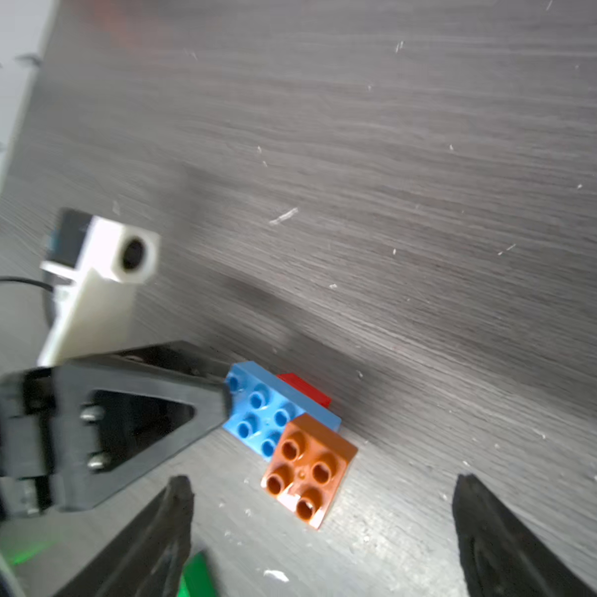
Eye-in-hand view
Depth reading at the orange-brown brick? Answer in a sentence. The camera is 14.4 centimeters from the orange-brown brick.
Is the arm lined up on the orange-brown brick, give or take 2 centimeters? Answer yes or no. no
